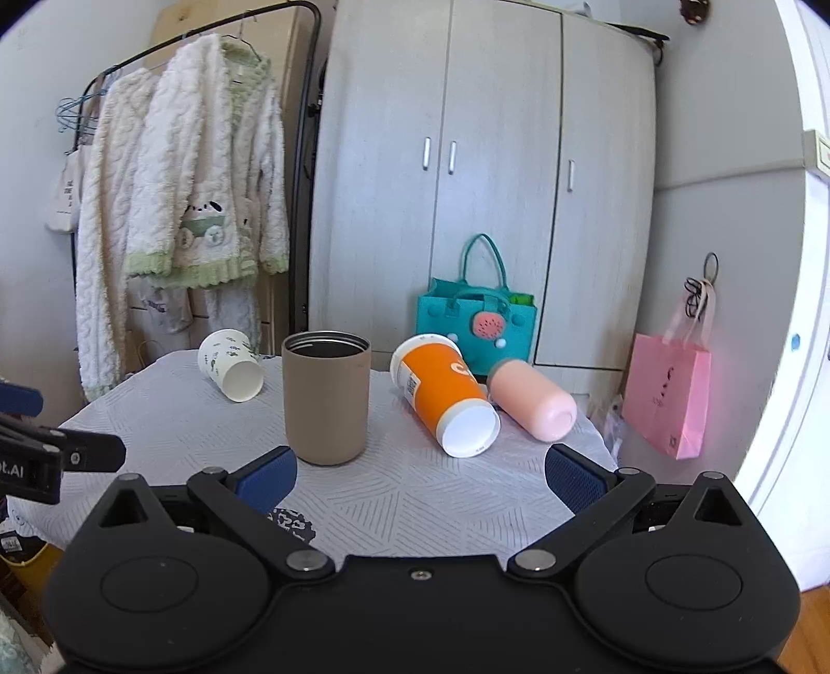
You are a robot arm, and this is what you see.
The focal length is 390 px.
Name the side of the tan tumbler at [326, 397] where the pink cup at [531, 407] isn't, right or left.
Left.
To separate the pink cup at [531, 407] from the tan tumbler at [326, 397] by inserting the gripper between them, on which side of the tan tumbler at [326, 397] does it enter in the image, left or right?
Right.
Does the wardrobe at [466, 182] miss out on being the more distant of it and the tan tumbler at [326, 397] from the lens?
No.
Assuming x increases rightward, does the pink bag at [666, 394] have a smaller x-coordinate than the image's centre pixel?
No.
